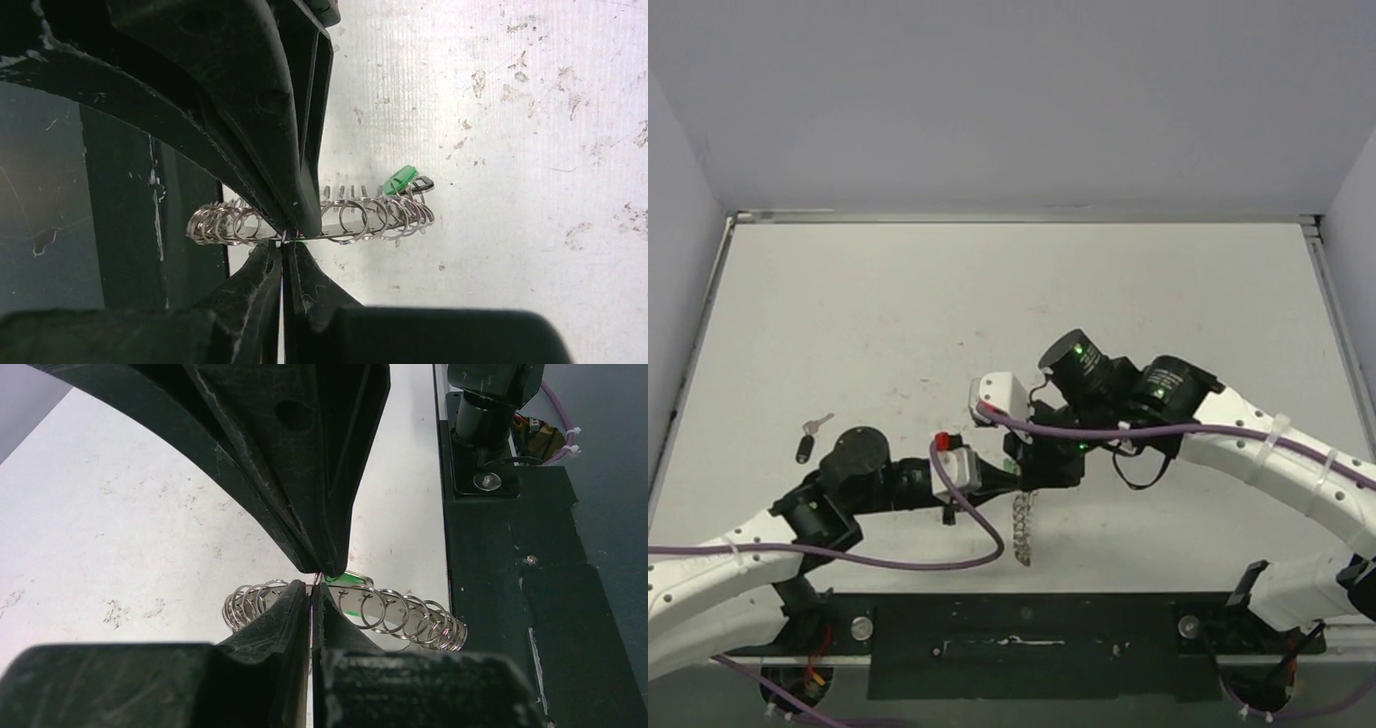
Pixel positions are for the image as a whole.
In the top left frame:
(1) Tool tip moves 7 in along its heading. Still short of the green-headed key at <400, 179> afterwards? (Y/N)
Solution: N.
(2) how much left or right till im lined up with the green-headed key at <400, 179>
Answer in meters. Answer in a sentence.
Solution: The sideways correction needed to align the end effector with the green-headed key at <400, 179> is 0.097 m right.
